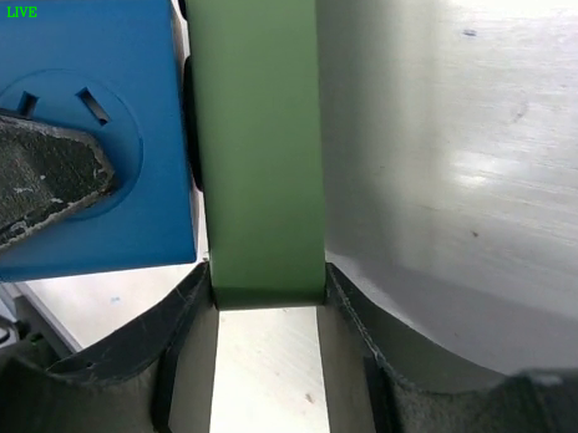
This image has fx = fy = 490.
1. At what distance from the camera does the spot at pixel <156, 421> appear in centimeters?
6.9 cm
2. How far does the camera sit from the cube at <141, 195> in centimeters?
10.5 cm
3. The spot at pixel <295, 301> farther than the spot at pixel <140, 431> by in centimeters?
6.5 cm
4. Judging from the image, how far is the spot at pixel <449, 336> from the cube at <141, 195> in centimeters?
9.0 cm
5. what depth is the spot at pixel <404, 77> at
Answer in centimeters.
12.8 cm
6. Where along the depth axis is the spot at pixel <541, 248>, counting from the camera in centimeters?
11.3 cm
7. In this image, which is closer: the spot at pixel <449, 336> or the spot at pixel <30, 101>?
The spot at pixel <30, 101>
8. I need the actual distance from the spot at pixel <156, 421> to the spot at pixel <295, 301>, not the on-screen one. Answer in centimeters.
6.1 cm
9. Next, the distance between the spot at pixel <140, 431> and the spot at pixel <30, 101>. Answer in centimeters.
7.0 cm
